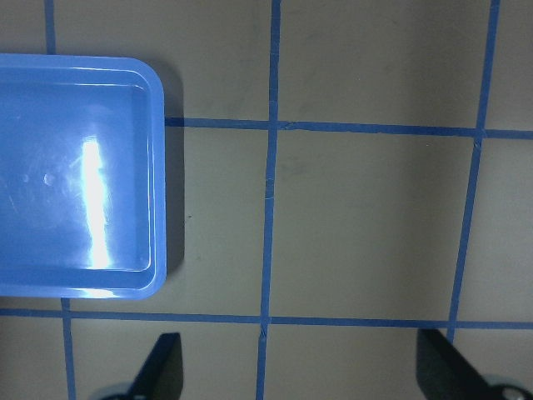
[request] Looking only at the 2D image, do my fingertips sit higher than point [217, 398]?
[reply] Yes.
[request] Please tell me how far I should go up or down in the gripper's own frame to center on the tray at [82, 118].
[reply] 12.4 centimetres up.
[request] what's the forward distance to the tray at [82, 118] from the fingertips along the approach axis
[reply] Approximately 28.5 centimetres.
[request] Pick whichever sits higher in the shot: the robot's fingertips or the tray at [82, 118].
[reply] The tray at [82, 118].
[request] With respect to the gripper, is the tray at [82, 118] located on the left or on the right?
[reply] Left.
